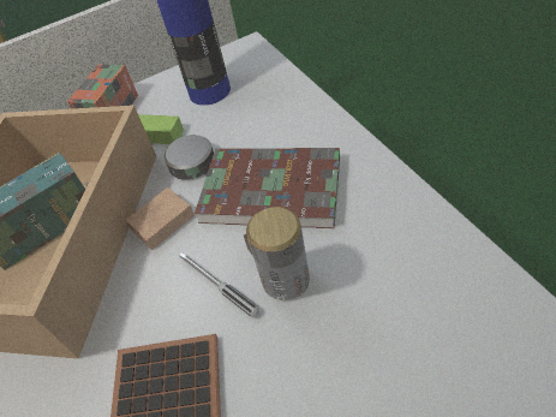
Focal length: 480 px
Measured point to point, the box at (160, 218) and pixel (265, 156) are 199 mm apart.
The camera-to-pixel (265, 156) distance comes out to 788 mm.
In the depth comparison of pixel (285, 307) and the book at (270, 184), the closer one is pixel (285, 307).
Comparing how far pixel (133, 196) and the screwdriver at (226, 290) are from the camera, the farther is pixel (133, 196).
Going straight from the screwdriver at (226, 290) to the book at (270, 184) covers 186 mm.
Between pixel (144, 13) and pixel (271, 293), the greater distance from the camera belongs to pixel (144, 13).
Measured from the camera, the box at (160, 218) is 732 mm away.
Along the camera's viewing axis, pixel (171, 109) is 949 mm out.
